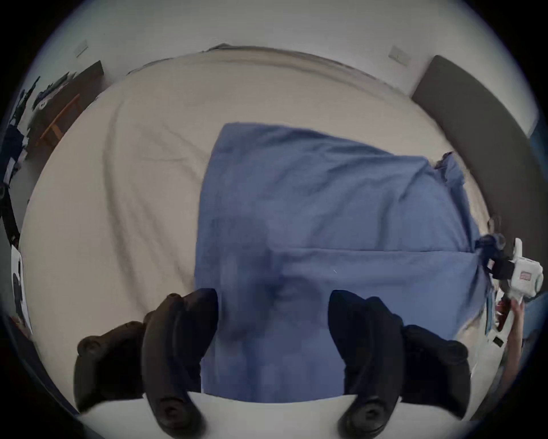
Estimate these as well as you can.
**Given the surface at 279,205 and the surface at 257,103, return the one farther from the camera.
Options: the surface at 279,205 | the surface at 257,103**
the surface at 257,103

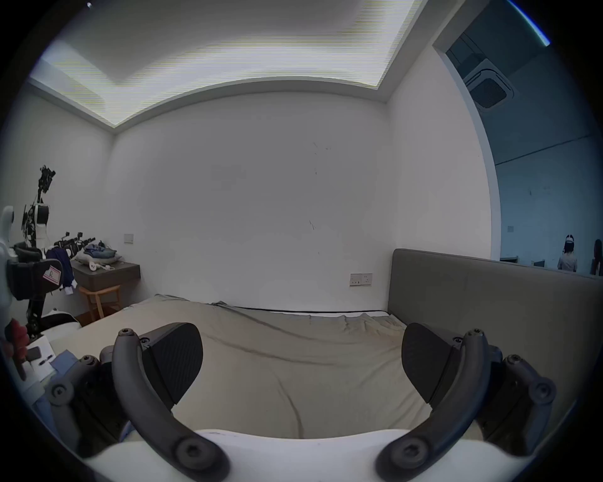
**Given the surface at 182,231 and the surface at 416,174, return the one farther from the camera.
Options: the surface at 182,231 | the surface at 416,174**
the surface at 182,231

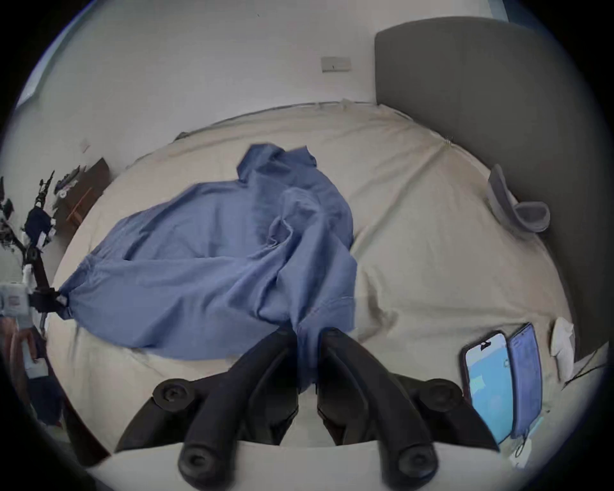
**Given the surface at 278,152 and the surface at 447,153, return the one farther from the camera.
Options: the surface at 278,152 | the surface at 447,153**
the surface at 447,153

